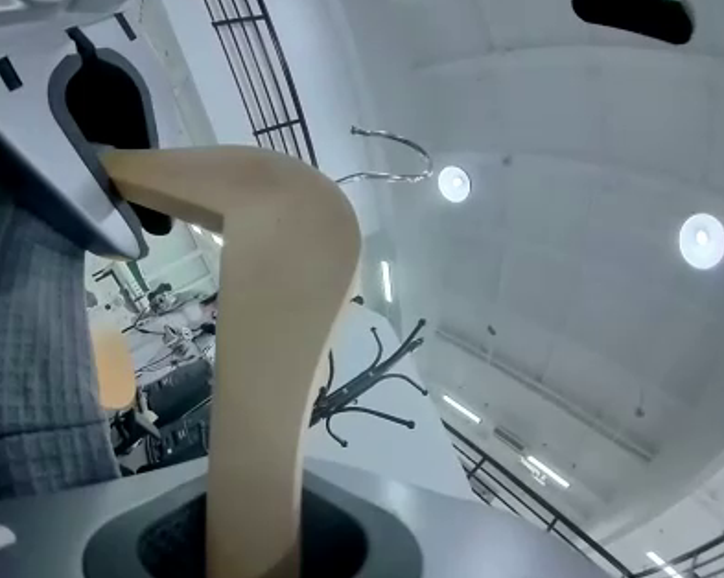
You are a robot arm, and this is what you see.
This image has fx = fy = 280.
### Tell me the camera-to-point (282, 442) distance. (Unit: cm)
6.9

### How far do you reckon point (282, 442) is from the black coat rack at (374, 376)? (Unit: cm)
87.7

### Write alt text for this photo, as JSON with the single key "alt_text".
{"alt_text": "Tilted wide-angle view of a bright indoor space with a high white ceiling, round and strip lights, dark railings, a black coat rack, and a large curved beige piece in the foreground."}

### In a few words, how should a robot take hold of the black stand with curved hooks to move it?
Grip its central pole, avoiding the hooks.

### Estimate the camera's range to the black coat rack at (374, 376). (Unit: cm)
90.9

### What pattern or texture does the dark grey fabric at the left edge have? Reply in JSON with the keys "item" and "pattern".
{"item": "dark grey fabric", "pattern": "quilted-looking grid of lines"}

